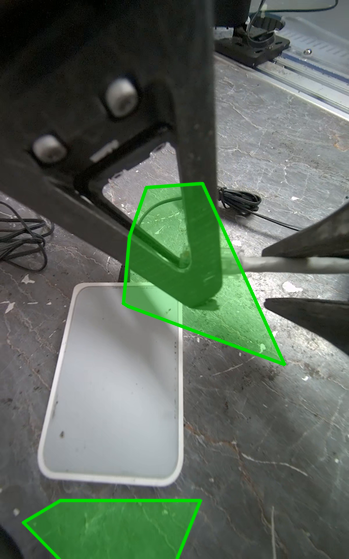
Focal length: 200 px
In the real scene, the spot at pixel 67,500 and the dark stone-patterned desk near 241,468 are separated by 93 mm, point to point.
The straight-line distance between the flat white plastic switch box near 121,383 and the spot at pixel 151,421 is 24 mm.
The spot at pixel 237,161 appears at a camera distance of 205 mm.
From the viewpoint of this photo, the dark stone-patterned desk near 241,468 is 109 mm away.
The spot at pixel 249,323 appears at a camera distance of 139 mm.
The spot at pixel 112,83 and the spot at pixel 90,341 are 116 mm apart.
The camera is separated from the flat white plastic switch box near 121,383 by 109 mm.
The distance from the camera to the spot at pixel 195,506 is 104 mm.
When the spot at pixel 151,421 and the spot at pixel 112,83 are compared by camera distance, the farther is the spot at pixel 151,421.
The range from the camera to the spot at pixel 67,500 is 108 mm.
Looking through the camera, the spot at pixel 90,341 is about 120 mm away.
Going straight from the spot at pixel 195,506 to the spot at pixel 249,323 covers 105 mm.
